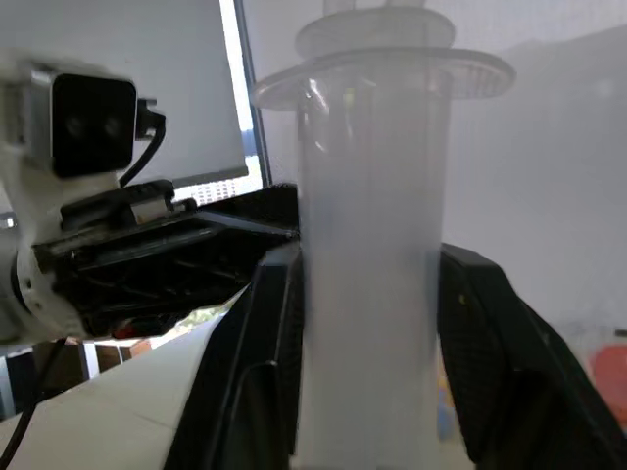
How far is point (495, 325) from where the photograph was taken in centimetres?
6.4

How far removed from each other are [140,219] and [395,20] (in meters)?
0.11

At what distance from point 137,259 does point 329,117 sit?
0.261 feet

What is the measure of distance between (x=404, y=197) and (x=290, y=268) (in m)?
0.03

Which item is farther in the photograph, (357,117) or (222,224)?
(222,224)

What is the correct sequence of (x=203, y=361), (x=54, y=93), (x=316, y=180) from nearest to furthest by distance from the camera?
(x=203, y=361)
(x=316, y=180)
(x=54, y=93)

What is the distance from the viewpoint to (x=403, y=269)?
8.3cm

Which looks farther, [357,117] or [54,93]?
[54,93]

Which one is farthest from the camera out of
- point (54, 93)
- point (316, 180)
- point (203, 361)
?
point (54, 93)

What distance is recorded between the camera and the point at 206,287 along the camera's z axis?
12.1cm

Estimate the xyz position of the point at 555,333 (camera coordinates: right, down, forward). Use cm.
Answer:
(4.1, 1.6, 6.4)

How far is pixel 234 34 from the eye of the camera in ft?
2.87

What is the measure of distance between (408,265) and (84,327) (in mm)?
138

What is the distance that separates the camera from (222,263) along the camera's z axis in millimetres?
114

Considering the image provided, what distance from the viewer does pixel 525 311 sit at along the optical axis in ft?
0.21

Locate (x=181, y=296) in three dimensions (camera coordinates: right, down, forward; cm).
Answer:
(-4.1, 2.0, 12.5)

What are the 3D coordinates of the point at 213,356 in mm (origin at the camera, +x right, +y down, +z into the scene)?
(-15, 20, 62)

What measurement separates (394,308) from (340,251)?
0.057 ft

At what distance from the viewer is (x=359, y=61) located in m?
0.07

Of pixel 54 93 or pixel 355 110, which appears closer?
pixel 355 110

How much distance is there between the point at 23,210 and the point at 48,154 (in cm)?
2.9

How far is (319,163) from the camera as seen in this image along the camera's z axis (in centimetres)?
8.4

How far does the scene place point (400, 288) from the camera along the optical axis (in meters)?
0.08
